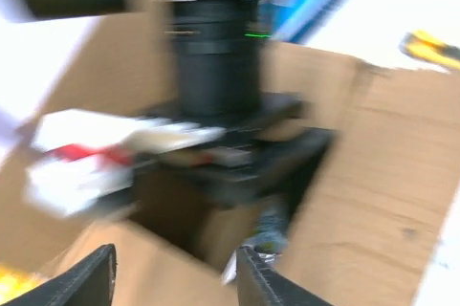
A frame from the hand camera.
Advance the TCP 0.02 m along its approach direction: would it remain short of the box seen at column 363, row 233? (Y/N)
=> Y
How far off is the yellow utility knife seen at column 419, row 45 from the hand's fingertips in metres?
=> 0.435 m
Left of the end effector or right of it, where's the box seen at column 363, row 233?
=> right
